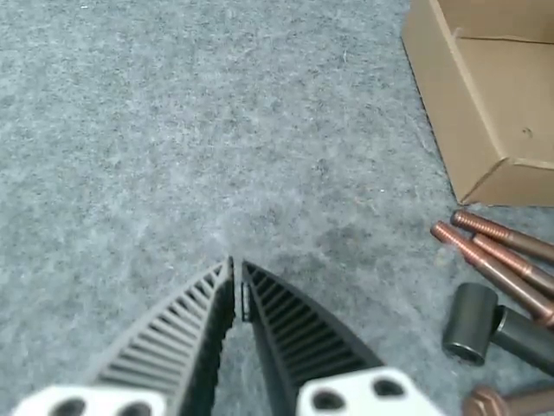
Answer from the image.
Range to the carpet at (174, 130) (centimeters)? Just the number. 22.2
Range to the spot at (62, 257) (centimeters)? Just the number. 18.7
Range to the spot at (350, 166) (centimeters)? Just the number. 22.6
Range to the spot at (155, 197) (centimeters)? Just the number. 20.1
